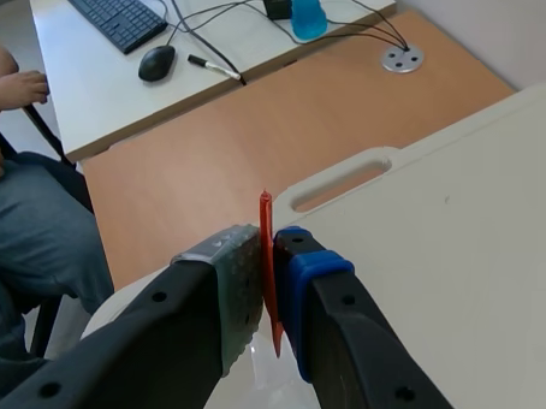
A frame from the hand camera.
gripper aperture needed for the mouse? A rough figure will do.
Just about 6cm.

How far into the scene is the mouse, counting from the camera? A rough figure will do.
92cm from the camera.

Based on this photo, what's the distance between the mouse seen at (155, 66) and the keyboard seen at (129, 24)? A rough figure will do.
Around 20cm.

